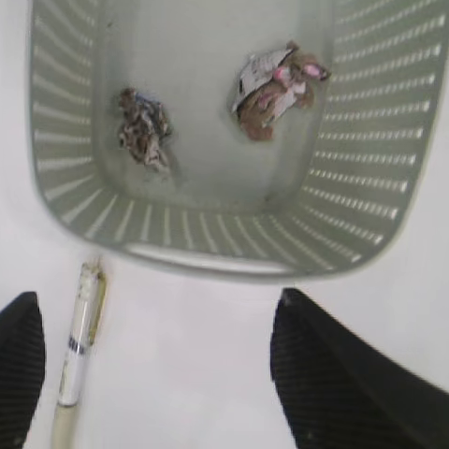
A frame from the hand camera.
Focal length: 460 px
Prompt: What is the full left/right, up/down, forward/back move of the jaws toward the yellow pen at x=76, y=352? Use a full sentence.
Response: The hand-frame displacement from the fingertips to the yellow pen at x=76, y=352 is 0.044 metres left, 0.110 metres down and 0.106 metres forward.

